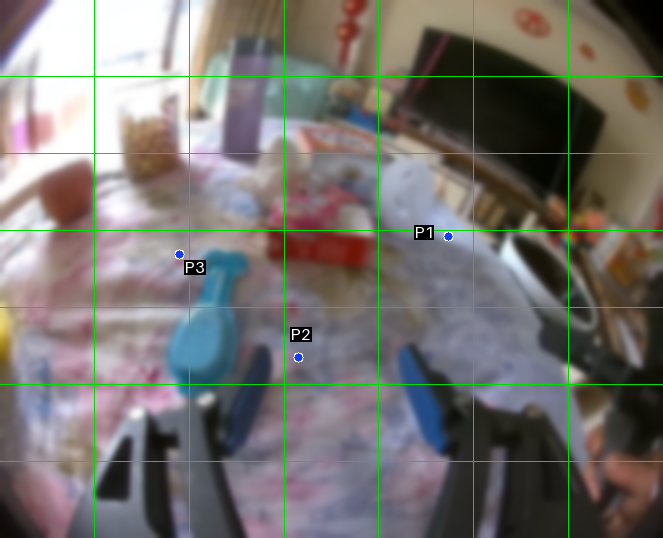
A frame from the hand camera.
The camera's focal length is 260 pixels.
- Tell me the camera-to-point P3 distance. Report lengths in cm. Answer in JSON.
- {"answer_cm": 18.2}
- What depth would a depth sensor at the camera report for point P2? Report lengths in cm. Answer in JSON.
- {"answer_cm": 15.3}
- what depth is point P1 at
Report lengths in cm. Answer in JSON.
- {"answer_cm": 28.6}
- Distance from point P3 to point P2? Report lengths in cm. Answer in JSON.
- {"answer_cm": 12.9}
